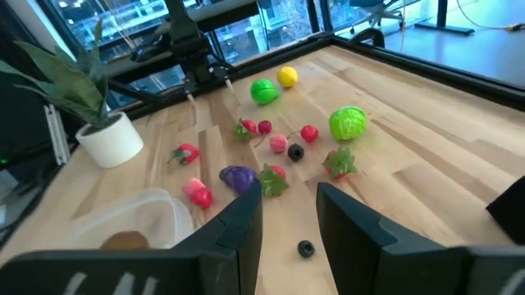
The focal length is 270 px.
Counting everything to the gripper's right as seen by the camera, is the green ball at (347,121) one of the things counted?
yes

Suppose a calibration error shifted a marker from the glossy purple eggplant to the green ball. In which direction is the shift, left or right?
right

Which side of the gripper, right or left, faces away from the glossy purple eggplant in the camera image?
right

